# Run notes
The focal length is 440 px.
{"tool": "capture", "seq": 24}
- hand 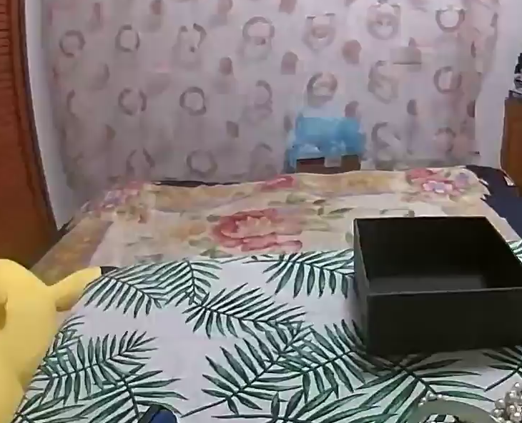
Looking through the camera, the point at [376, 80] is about 2.097 metres away.
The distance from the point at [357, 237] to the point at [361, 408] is 0.149 metres.
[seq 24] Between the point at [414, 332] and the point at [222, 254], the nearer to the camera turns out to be the point at [414, 332].
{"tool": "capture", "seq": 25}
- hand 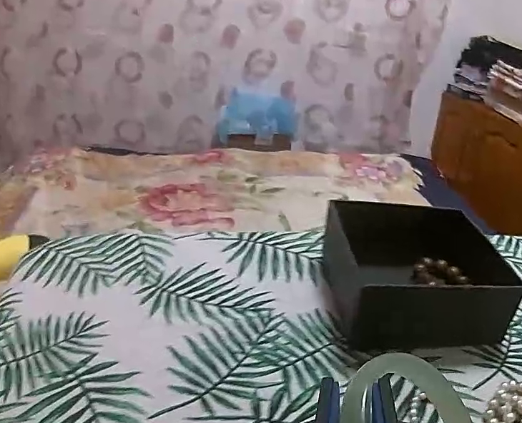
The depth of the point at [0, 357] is 0.262 metres.
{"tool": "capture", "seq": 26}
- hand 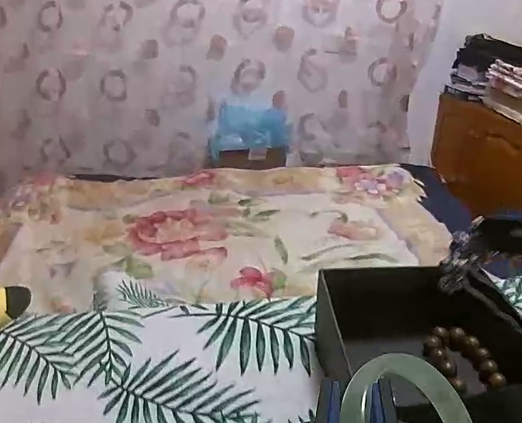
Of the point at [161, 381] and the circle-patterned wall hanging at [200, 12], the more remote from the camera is the circle-patterned wall hanging at [200, 12].
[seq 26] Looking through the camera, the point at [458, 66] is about 2.056 metres away.
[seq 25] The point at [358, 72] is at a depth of 2.121 metres.
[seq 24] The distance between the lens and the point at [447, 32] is 1.954 metres.
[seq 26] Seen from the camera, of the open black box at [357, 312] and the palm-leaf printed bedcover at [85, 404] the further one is the open black box.
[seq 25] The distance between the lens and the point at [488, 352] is 0.285 metres.
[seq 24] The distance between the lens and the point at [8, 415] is 0.506 metres.
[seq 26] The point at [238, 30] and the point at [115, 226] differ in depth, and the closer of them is the point at [115, 226].
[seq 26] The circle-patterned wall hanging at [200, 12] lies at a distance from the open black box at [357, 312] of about 1.881 metres.
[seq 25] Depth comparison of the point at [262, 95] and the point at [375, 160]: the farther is the point at [262, 95].
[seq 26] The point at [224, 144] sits 2.024 metres from the camera.
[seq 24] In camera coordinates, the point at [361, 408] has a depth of 0.261 metres.
